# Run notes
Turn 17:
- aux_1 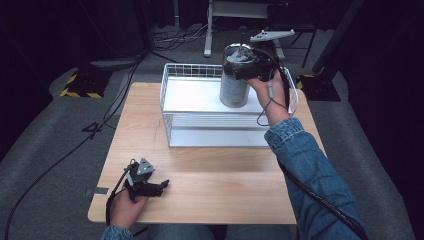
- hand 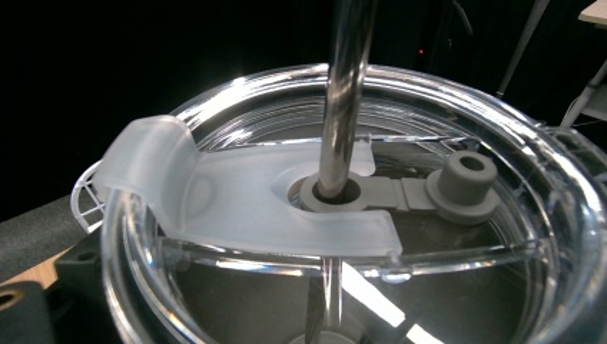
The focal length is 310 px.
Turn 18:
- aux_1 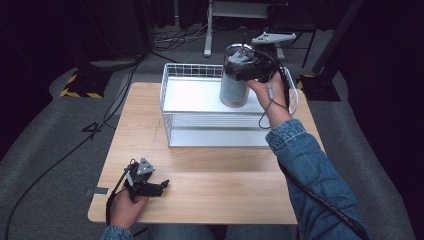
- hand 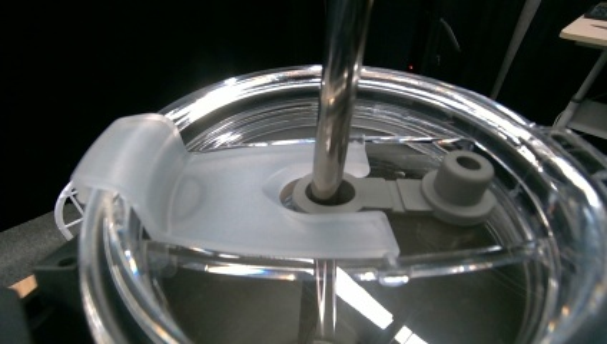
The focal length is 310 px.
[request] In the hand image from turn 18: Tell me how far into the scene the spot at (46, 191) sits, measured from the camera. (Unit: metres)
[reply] ~1.15 meters
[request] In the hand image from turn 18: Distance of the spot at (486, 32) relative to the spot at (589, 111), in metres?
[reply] ~0.64 meters
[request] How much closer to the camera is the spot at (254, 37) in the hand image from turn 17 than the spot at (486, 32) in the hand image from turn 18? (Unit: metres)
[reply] 0.35 meters
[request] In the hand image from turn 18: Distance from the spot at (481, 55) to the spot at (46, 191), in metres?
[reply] ~2.20 meters
